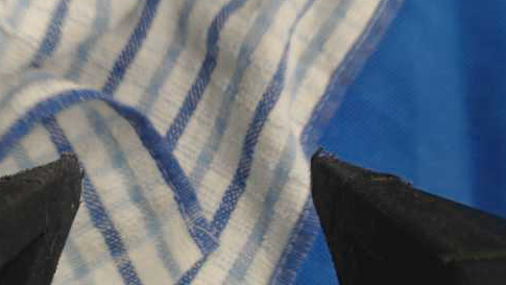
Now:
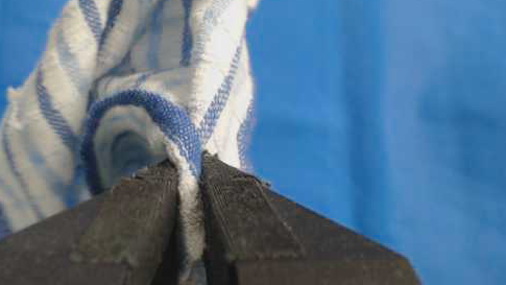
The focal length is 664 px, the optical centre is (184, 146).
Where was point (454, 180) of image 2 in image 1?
out of view
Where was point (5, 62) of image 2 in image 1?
out of view
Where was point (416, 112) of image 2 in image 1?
out of view
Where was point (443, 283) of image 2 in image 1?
out of view
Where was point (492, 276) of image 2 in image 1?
out of view
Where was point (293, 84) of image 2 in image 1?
out of view
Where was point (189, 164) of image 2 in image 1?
moved
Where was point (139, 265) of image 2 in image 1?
on the gripper
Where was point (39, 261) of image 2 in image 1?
on the gripper
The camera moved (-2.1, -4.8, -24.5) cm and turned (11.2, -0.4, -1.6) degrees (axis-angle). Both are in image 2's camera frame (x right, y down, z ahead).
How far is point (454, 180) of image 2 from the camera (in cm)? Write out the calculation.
In image 1: out of view, so can't triangulate
Depth by eye ≈ 47.8 cm
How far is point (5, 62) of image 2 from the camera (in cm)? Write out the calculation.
In image 1: out of view, so can't triangulate
Depth by eye ≈ 52.0 cm
